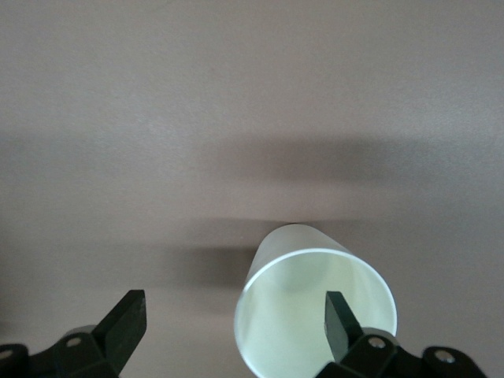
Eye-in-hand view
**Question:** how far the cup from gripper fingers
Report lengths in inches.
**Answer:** Distance is 2.9 inches.

